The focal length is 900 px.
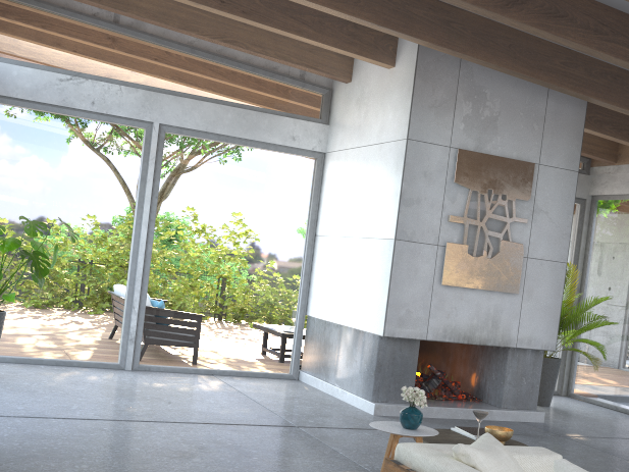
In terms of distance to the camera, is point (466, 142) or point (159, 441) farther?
point (466, 142)

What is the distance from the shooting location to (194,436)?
6757 mm

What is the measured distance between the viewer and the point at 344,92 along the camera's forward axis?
34.0 ft

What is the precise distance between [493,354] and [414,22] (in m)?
3.65

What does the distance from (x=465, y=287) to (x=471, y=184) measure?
104cm

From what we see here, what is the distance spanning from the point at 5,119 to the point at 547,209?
5601 millimetres

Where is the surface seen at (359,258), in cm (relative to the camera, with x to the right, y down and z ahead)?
(47, 23, 939)

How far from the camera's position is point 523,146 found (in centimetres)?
917

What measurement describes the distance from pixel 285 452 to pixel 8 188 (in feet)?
15.1

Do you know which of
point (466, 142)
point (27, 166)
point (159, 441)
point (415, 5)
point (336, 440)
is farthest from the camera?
point (27, 166)

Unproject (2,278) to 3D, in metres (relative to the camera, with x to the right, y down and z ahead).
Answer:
(-2.86, 0.40, 8.53)

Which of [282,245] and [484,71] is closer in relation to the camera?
[484,71]

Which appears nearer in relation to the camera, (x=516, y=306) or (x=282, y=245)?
(x=516, y=306)

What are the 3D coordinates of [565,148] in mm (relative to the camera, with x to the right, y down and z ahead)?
(2618, -917, 9355)

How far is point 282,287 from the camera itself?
10.5 metres

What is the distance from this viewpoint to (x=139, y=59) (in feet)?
32.6

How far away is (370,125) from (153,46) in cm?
250

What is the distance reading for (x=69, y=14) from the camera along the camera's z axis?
31.6 ft

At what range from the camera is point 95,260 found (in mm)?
9796

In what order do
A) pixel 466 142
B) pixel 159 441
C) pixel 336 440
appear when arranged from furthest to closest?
pixel 466 142 > pixel 336 440 > pixel 159 441

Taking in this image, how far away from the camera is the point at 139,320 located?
391 inches

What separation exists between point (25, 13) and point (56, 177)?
1656mm

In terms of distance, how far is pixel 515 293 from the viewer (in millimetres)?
9128
